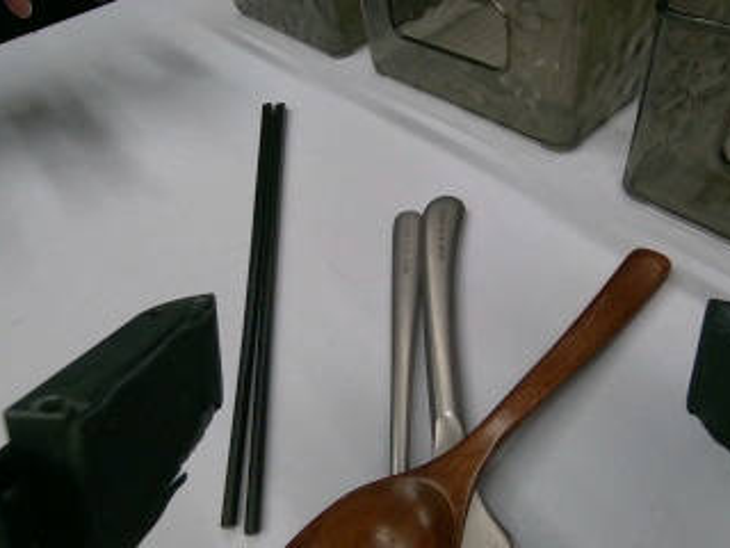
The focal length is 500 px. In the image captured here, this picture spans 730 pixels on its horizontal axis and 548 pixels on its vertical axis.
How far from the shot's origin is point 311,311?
20.2cm

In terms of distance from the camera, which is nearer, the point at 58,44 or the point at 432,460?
the point at 432,460

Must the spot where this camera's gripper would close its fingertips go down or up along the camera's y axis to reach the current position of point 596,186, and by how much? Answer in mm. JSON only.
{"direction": "up", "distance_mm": 45}

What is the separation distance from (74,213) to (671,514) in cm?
30.7

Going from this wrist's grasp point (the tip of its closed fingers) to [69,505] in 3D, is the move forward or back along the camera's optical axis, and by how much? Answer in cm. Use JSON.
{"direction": "back", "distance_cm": 5.4}

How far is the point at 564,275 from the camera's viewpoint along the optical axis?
0.185m

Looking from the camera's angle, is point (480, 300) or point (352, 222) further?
point (352, 222)

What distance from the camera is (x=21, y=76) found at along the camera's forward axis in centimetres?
43.2

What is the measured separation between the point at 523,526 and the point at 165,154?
0.277 meters

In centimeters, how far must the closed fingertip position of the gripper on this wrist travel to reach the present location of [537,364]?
6.5

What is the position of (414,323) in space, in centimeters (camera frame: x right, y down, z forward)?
(1.9, 1.8, 18.4)

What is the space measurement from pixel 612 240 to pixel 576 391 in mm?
69

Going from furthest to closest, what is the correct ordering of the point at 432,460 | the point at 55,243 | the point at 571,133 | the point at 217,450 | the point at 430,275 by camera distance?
the point at 55,243 → the point at 571,133 → the point at 430,275 → the point at 217,450 → the point at 432,460

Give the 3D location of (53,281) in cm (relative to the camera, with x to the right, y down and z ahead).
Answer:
(-15.0, 0.4, 25.0)

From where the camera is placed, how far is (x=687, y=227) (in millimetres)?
186

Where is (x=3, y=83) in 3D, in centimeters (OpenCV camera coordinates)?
(-29.6, -15.7, 42.9)

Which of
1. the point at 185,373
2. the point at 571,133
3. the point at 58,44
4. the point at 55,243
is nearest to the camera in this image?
the point at 185,373

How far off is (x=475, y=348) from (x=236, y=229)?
13.3 centimetres

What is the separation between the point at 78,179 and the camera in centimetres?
30.9

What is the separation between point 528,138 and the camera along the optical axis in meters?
0.242

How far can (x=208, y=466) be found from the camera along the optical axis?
0.551 ft

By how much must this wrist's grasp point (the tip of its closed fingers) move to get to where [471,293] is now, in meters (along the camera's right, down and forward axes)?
(0.024, 0.001, 0.078)

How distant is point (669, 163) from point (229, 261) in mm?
188

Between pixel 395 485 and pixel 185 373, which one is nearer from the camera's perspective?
pixel 185 373

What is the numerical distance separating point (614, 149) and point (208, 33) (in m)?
0.339

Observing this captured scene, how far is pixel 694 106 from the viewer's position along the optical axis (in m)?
0.158

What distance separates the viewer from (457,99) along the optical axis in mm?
266
